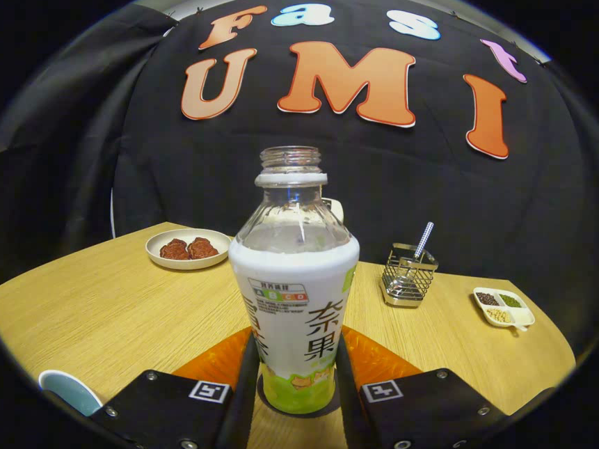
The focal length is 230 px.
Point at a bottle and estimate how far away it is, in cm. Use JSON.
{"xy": [294, 249], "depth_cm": 7.9}
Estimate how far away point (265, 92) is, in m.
0.487
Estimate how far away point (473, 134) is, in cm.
37.3
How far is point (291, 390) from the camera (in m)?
0.108
